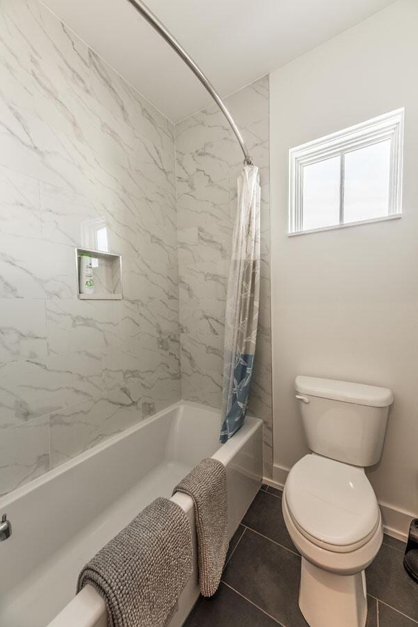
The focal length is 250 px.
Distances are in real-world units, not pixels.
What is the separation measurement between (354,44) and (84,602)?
7.97 feet

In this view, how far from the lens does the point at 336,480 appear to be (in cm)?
108

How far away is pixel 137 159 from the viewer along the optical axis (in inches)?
63.9

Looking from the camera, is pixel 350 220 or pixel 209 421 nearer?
pixel 350 220

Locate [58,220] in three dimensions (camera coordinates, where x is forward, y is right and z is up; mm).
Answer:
(1224, -748, 463)

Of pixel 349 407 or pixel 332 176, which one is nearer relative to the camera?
pixel 349 407

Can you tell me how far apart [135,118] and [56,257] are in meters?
1.10

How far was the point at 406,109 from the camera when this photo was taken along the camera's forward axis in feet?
3.78

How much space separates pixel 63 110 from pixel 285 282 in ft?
4.84

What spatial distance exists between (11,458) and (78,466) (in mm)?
309

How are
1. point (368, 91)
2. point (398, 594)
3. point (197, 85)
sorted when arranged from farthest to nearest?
point (197, 85) → point (368, 91) → point (398, 594)

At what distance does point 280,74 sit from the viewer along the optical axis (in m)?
1.46

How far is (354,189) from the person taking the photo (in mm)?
1355

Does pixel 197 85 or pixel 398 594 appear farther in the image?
pixel 197 85

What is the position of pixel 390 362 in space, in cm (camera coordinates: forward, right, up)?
(125, 91, -25)

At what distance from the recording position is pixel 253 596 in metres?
1.04

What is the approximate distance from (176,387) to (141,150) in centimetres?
172

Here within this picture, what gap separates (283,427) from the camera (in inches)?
62.2

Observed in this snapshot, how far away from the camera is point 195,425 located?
1830mm

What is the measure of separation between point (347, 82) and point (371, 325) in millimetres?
1259

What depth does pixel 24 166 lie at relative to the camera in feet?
3.62

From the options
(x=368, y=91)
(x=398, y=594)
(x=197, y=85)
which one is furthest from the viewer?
(x=197, y=85)

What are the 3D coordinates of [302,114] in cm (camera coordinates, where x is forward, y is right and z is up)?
(140, 53, 113)
